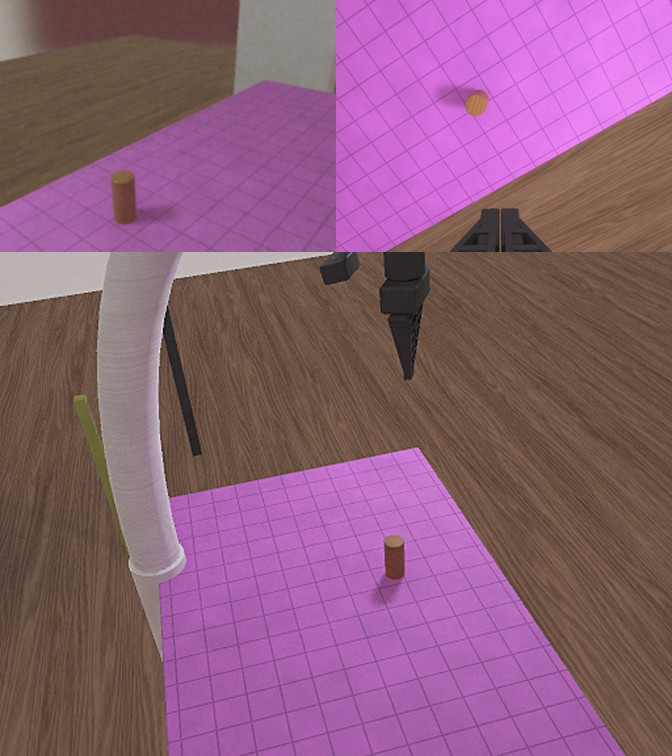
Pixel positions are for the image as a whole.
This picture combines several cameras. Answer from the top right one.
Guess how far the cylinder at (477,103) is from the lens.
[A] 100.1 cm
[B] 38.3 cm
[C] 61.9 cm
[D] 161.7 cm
B
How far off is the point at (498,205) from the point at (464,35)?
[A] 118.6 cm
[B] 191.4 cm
A
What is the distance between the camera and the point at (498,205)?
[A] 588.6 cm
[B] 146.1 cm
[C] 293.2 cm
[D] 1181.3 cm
B
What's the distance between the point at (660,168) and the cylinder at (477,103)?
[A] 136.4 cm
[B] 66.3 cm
A
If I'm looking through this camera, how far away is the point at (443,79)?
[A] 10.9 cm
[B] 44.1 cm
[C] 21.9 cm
B
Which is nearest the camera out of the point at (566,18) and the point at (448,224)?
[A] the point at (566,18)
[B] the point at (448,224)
A
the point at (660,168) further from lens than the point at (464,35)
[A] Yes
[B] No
A
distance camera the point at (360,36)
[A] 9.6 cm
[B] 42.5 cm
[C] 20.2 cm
B
